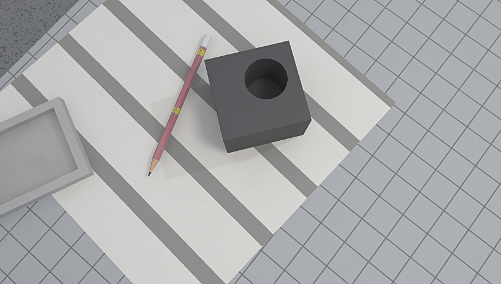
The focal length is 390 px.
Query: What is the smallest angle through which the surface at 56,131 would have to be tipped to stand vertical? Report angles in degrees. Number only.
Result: 90
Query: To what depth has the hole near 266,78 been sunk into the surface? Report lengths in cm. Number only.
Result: 5
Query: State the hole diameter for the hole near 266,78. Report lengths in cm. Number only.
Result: 4
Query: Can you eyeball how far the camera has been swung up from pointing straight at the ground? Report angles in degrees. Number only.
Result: 12
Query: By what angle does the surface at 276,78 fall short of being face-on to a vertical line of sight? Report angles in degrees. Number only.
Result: 90
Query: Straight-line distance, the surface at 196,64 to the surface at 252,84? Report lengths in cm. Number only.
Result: 6
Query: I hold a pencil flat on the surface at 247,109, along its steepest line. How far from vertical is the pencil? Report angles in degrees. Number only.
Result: 90
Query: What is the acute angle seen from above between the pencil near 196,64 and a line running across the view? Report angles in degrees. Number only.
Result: 70
